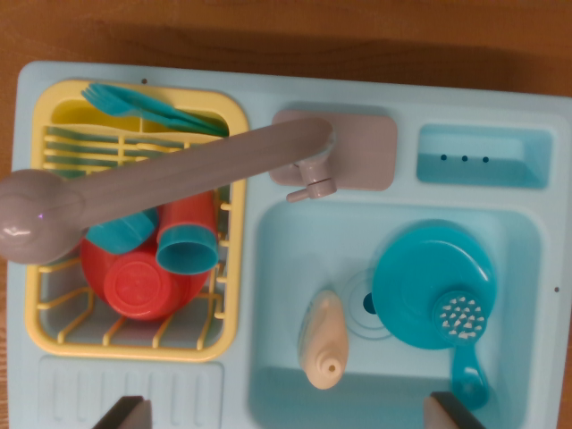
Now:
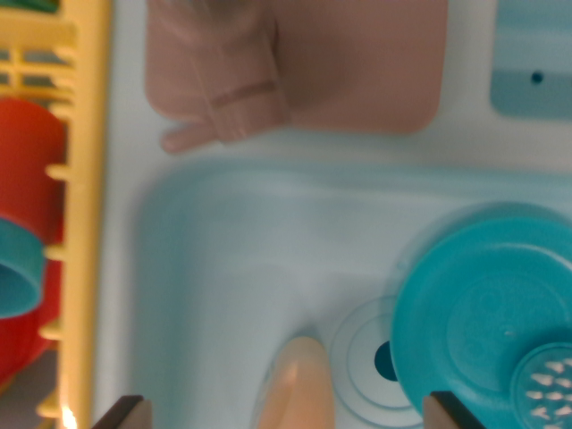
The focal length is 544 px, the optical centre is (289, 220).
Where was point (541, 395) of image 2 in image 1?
[446, 315]
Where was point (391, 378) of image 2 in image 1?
[372, 312]
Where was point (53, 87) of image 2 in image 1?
hidden
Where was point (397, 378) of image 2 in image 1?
[375, 312]
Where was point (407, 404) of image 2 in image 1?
[381, 325]
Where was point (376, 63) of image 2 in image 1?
[366, 162]
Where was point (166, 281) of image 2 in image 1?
[262, 258]
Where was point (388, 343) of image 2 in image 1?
[370, 293]
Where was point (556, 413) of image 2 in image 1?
[453, 324]
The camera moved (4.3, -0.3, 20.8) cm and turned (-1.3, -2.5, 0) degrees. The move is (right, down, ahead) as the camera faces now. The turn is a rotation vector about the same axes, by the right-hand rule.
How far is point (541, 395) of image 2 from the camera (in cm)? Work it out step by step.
Same point in image 1: (446, 315)
Lens distortion: small
With the camera's turn undone = (446, 315) rotated by (1.3, 2.5, 0) degrees = (471, 304)
Parallax in y = 304 - 395 = -91 px
Pixels from centre = 304 - 220 = 84 px
Depth = (focal length * move down - pixels from centre * move ahead) / parallax = (544 * (-0.3) - 84 * 20.8) / (-91) = (-163.2 - 1747.2) / (-91) = -1910.4 / (-91) = 21.0 cm
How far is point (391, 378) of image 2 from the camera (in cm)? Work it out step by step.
Same point in image 1: (372, 312)
Lens distortion: small
With the camera's turn undone = (372, 312) rotated by (1.3, 2.5, 0) degrees = (396, 300)
Parallax in y = 300 - 378 = -78 px
Pixels from centre = 300 - 220 = 80 px
Depth = (focal length * move down - pixels from centre * move ahead) / parallax = (544 * (-0.3) - 80 * 20.8) / (-78) = (-163.2 - 1664) / (-78) = -1827.2 / (-78) = 23.4 cm
